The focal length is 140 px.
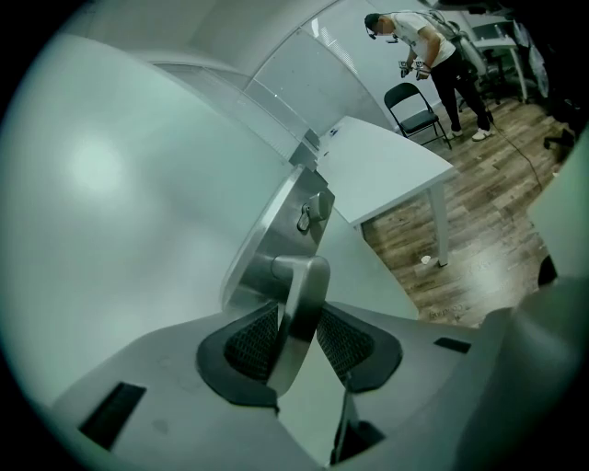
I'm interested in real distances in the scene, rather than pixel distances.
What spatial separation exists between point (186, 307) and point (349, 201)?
0.663 m

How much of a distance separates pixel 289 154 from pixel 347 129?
32.72 inches

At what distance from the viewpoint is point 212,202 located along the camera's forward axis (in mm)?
392

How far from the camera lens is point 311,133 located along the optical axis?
183.2 cm

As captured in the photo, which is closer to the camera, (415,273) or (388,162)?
(388,162)

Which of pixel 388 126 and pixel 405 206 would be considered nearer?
pixel 405 206

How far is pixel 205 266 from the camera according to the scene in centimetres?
32.3

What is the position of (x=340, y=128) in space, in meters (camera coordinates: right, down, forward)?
(0.550, -1.358, 1.480)

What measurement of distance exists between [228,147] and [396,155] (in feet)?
2.469

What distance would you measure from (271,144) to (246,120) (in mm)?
251

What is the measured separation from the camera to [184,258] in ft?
0.953

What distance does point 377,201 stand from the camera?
452 millimetres

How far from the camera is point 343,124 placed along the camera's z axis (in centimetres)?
148.3

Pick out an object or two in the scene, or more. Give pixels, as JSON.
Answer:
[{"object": "handle", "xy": [304, 277]}]

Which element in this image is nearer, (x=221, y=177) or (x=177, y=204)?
(x=177, y=204)

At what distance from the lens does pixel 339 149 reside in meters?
1.045

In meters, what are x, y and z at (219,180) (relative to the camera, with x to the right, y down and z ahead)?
(-0.276, -0.192, 0.441)

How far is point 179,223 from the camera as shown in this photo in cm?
30.9
